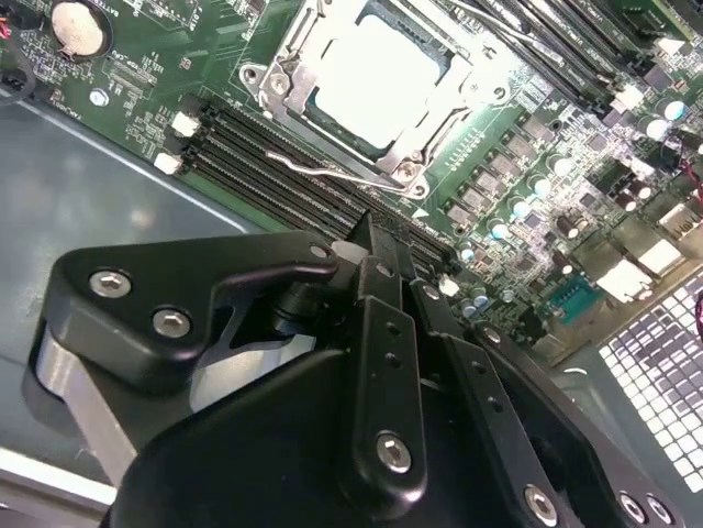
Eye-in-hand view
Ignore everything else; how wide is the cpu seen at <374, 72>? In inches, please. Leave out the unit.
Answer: 1.9
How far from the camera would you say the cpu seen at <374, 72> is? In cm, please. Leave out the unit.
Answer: 18.2
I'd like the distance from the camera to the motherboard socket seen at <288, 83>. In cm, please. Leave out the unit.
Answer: 18.7
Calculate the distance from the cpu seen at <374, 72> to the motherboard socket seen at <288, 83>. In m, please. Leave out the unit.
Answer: 0.037
